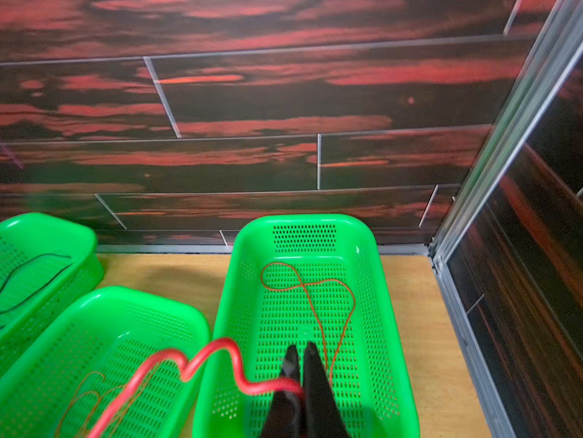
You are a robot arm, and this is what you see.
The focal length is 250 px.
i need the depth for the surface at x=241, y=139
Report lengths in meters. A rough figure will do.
0.40 m.

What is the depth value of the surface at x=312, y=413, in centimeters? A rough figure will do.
7 cm.

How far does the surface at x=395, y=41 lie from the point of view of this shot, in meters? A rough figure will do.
0.30 m.

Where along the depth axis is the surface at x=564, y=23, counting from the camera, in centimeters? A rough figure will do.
26 cm.

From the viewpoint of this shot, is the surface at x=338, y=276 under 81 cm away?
Yes.

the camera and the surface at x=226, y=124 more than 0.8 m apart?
No.

